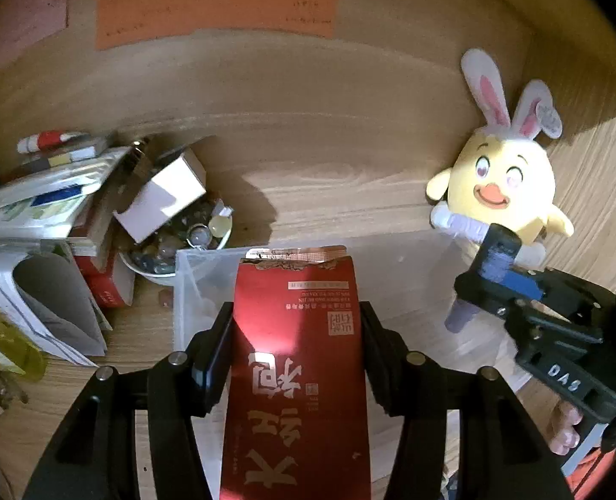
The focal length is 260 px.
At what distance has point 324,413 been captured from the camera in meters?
0.079

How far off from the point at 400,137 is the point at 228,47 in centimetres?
21.7

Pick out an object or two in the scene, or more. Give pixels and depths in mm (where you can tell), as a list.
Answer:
- white box [161, 196]: 167 mm
- red tea packet [293, 375]: 88 mm
- clear plastic bin [195, 281]

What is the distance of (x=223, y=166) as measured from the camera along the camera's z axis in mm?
244

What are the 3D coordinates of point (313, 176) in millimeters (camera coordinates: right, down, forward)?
(7, -83, 289)

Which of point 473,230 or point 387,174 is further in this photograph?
point 387,174

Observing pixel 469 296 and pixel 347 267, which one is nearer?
pixel 347 267

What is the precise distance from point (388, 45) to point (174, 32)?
198 mm

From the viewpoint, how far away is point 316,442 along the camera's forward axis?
0.072 metres

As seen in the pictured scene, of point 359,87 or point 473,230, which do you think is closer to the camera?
point 359,87

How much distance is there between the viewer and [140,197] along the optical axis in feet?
0.524

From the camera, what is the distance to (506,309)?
0.116 meters

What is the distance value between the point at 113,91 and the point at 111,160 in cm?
8.3

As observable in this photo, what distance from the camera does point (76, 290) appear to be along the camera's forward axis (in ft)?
0.444

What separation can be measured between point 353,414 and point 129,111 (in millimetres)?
264

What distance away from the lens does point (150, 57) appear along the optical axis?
14.1 centimetres

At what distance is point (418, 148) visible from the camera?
30.1 centimetres

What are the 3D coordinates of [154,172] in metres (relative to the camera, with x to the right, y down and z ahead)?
(-0.110, -0.055, 0.159)
